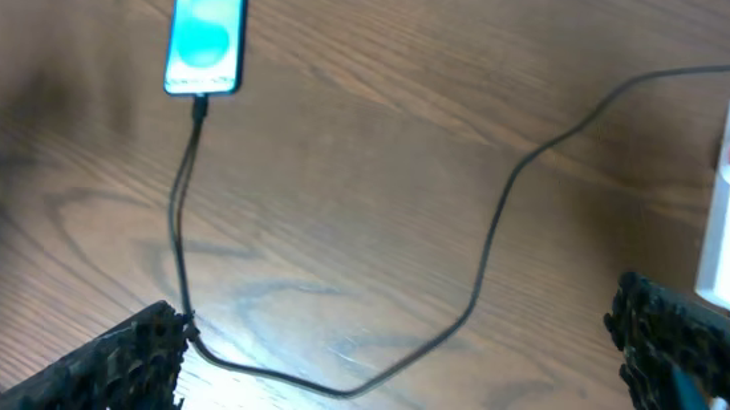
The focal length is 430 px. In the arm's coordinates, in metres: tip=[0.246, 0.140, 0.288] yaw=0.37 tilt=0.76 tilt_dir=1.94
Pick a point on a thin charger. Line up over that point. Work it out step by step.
Thin charger: pixel (175, 238)
Spot straight below the gripper: (379, 318)
Gap right in the image ~ -0.189 m
Gap up in the image ~ 0.068 m
Image right, in the arm's axes = (cos(yaw), sin(yaw)) = (cos(0.37), sin(0.37)) = (0.932, 0.362)
Image up, in the arm's axes = (-sin(yaw), cos(yaw)) = (-0.362, 0.932)
Move = gap right * image right + gap up * image up = -0.189 * (0.932, 0.362) + 0.068 * (-0.362, 0.932) = (-0.201, -0.005) m
Target = tip + move = (0.246, 0.140) + (-0.201, -0.005) = (0.045, 0.135) m
Length of the move = sqrt((-0.201)**2 + (-0.005)**2) = 0.201 m
Lined up already (within 0.02 m)? 0.201 >= 0.02, so no
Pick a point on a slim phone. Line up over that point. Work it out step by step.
Slim phone: pixel (207, 28)
Spot straight below the gripper: (379, 318)
Gap right in the image ~ -0.180 m
Gap up in the image ~ 0.281 m
Image right, in the arm's axes = (cos(yaw), sin(yaw)) = (cos(0.37), sin(0.37)) = (0.932, 0.362)
Image up, in the arm's axes = (-sin(yaw), cos(yaw)) = (-0.362, 0.932)
Move = gap right * image right + gap up * image up = -0.180 * (0.932, 0.362) + 0.281 * (-0.362, 0.932) = (-0.269, 0.197) m
Target = tip + move = (0.246, 0.140) + (-0.269, 0.197) = (-0.023, 0.337) m
Length of the move = sqrt((-0.269)**2 + 0.197**2) = 0.333 m
Lined up already (within 0.02 m)? 0.333 >= 0.02, so no
